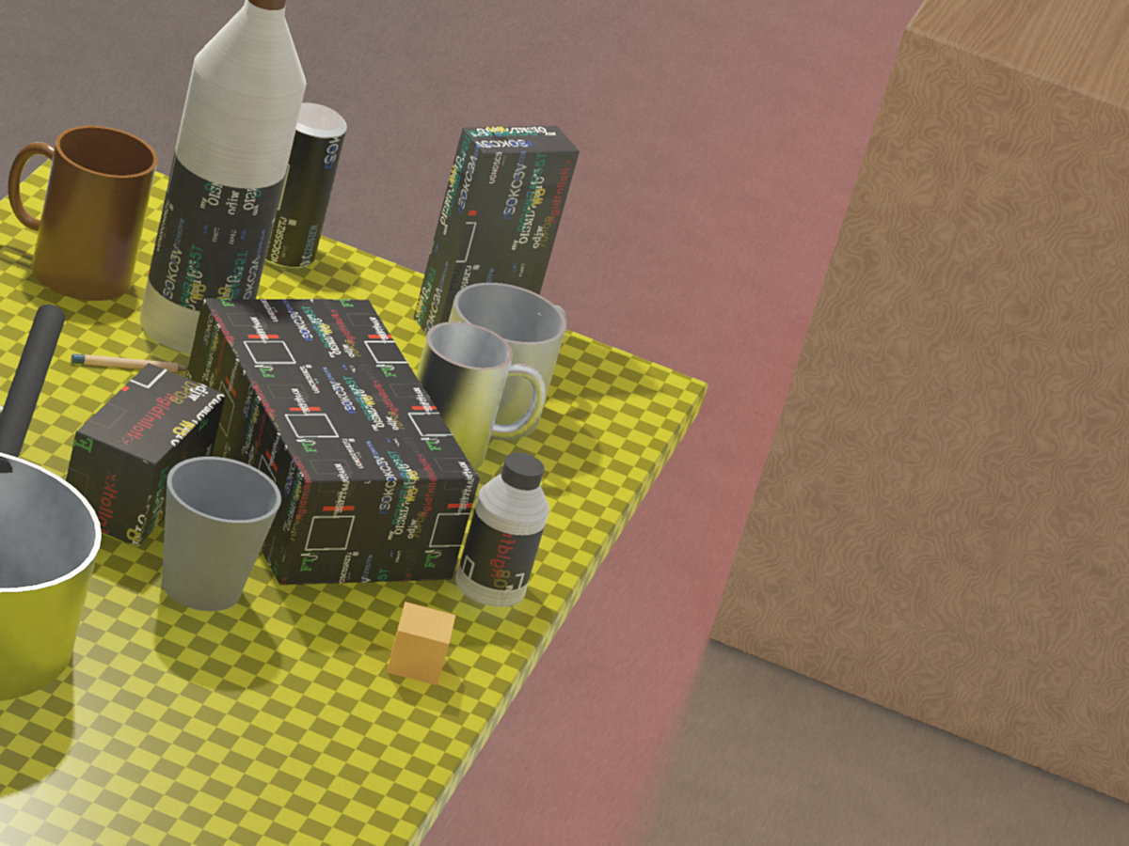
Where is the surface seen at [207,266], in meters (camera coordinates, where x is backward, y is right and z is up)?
(-2.935, -0.279, 0.123)

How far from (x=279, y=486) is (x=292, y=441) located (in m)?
0.034

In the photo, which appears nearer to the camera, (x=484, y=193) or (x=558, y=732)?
(x=484, y=193)

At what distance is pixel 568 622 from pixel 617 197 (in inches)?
41.11

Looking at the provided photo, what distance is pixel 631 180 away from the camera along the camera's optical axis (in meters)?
5.143

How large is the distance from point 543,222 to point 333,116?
0.644ft

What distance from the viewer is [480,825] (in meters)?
3.840

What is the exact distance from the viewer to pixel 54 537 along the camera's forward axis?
2.627 meters

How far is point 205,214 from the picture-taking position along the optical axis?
114.68 inches

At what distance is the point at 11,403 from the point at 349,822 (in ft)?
1.317

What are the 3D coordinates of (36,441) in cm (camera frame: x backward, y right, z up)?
(-281.8, -39.7, -1.4)

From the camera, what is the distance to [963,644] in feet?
13.552

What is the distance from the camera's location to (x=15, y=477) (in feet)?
8.608

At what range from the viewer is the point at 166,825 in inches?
97.24

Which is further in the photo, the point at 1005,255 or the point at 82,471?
the point at 1005,255

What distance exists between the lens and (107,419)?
2.729 meters

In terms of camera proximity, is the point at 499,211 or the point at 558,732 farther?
the point at 558,732
